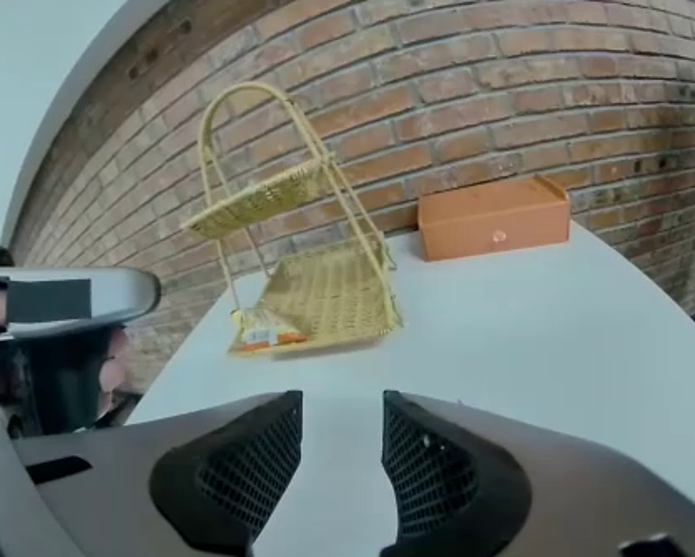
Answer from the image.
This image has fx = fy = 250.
From the camera, how far is the spot at pixel [120, 213], in centimeters?
roughly 61.7 centimetres
Checking: how far is the spot at pixel [231, 305] from my camera right now, in centimeters?
roughly 54.9 centimetres
Report the depth value at the spot at pixel [251, 115]. (in centimeters)
roughly 45.0 centimetres
Of the two, the spot at pixel [113, 238] and the spot at pixel [308, 233], which one is farther back?
the spot at pixel [113, 238]
Depth of the spot at pixel [421, 487] from the viewer, in centimeters?
roughly 7.5 centimetres
Compute the depth of the spot at pixel [434, 288] in camera coordinates. (in centimeters)
roughly 36.7 centimetres
